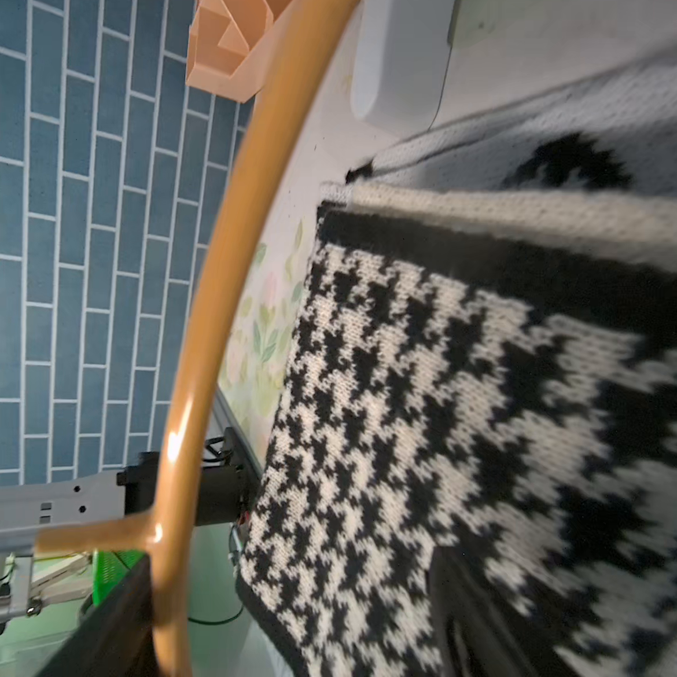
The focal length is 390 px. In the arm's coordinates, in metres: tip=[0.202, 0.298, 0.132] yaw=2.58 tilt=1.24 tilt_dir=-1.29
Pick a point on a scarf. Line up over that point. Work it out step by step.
Scarf: at (481, 403)
Where the gripper would land: (533, 528)
Gap right in the image ≈ -0.013 m
Gap up in the image ≈ 0.040 m
Image right, in the arm's axes = (cos(yaw), sin(yaw)) = (cos(2.58), sin(2.58)) = (-0.846, 0.533)
Image up, in the arm's axes = (-sin(yaw), cos(yaw)) = (-0.533, -0.846)
Move = gap right × image right + gap up × image up = -0.013 × (-0.846, 0.533) + 0.040 × (-0.533, -0.846) = (-0.010, -0.041) m
Target = tip + move = (0.202, 0.298) + (-0.010, -0.041) = (0.192, 0.257) m
Distance to move = √((-0.010)² + (-0.041)²) = 0.042 m
Lined up before the move (within 0.02 m)? 0.042 ≥ 0.02, so no
